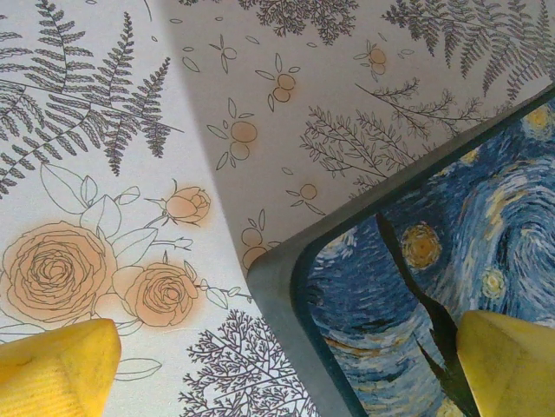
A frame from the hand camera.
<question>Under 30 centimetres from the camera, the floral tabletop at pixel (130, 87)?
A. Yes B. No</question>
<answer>A</answer>
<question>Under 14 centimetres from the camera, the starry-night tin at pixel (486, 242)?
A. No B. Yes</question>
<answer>B</answer>
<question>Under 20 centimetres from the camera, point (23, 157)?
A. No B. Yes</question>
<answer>B</answer>
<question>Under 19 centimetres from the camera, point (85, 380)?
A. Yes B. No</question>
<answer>A</answer>
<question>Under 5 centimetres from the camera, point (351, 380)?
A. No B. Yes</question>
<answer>A</answer>
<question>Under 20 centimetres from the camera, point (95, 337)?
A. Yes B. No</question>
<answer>A</answer>
